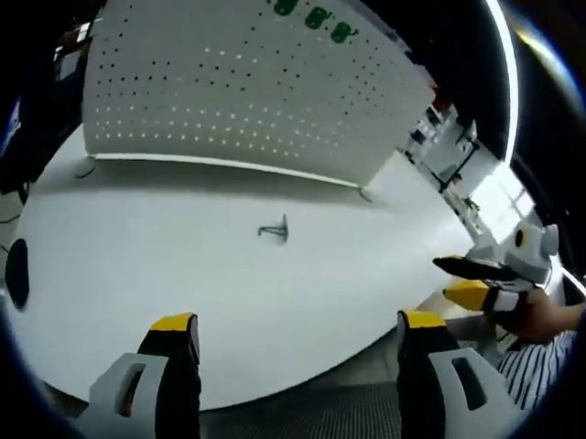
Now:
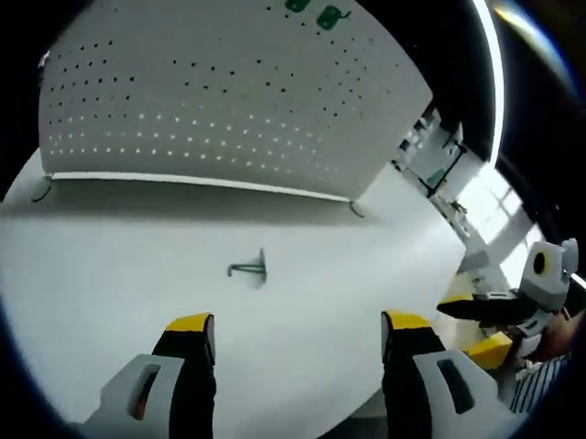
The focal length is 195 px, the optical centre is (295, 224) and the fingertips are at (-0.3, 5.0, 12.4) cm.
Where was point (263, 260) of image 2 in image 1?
[286, 224]
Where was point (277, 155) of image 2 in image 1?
[290, 142]
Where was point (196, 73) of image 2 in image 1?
[218, 75]
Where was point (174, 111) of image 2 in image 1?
[200, 104]
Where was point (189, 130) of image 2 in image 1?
[213, 120]
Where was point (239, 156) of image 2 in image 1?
[257, 143]
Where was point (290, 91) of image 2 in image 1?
[303, 91]
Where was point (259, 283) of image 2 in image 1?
[281, 246]
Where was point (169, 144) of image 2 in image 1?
[196, 131]
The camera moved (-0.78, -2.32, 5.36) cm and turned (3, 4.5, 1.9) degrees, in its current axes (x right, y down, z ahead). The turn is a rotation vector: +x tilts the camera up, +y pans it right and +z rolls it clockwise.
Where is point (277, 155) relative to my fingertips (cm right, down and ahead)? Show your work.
Same point in image 1: (290, 142)
Lens distortion: small
Corrected for the turn = (290, 142) rotated by (-3, -4.5, -1.9) degrees = (272, 154)
Parallax in x = 272 - 277 = -5 px, too small to triangulate
Depth by eye: about 30.7 cm
Right of the camera: about -2.9 cm
Down from the camera: about -11.4 cm
Offset = (right, down, depth) - fingertips = (-2.9, -11.4, 30.7) - (-0.3, 5.0, 12.4) = (-2.6, -16.4, 18.3) cm
Between the fingers? no
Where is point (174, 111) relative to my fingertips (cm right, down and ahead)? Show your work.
Same point in image 1: (200, 104)
Lens distortion: too large to triangulate
Depth by eye: about 18.2 cm
Right of the camera: about -15.5 cm
Down from the camera: about -14.4 cm
Offset = (right, down, depth) - fingertips = (-15.5, -14.4, 18.2) - (-0.3, 5.0, 12.4) = (-15.2, -19.4, 5.8) cm
Between the fingers? no
